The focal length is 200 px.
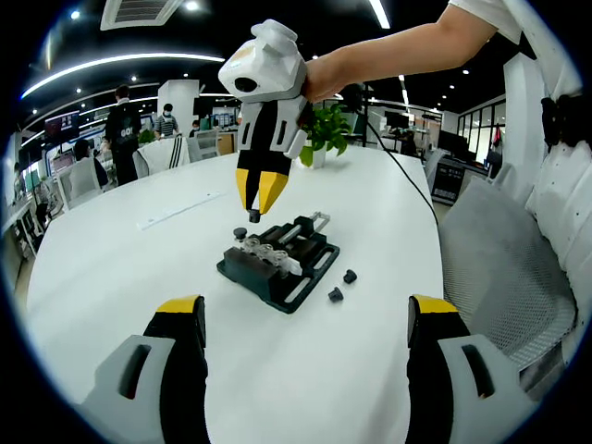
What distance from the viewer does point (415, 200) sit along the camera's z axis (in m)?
0.58

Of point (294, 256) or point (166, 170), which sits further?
point (166, 170)

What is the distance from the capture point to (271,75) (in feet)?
0.48

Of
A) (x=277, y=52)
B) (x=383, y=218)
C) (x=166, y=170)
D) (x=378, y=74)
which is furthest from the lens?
(x=166, y=170)

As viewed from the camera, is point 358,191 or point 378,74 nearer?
point 378,74

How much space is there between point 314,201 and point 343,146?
1.321 feet

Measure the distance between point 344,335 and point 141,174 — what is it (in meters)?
1.12

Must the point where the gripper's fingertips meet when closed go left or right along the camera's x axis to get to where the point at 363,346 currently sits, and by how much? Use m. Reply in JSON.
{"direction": "right", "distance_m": 0.061}

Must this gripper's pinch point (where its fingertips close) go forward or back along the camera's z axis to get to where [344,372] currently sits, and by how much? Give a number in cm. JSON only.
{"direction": "forward", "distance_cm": 3.1}

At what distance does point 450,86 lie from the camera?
10.953 feet

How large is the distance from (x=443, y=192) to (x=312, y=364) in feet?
10.60

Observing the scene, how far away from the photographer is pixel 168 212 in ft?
1.41

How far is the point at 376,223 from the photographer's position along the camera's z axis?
43.0 centimetres

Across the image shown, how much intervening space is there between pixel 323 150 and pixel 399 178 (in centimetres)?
36.4

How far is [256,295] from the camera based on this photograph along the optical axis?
238 millimetres

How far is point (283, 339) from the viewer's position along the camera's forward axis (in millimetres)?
183

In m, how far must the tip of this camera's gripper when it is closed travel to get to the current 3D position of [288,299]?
0.13

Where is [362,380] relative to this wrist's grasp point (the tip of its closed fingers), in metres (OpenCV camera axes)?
(0.053, 0.103, 0.021)

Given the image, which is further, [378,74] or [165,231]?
[165,231]

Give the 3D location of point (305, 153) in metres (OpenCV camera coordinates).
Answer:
(0.004, -0.251, 0.756)

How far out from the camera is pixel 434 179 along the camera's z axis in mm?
2498

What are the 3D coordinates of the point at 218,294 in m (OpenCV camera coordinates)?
(-0.115, 0.105, 0.231)

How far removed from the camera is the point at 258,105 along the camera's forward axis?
7.96 inches

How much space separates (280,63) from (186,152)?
106.0 cm

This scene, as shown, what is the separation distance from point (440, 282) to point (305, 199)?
1.283ft

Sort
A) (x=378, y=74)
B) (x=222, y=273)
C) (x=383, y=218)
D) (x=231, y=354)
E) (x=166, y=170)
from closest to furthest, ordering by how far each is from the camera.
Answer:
(x=231, y=354) → (x=378, y=74) → (x=222, y=273) → (x=383, y=218) → (x=166, y=170)

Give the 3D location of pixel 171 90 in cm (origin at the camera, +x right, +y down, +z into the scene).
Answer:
(-320.6, -303.2, 317.9)
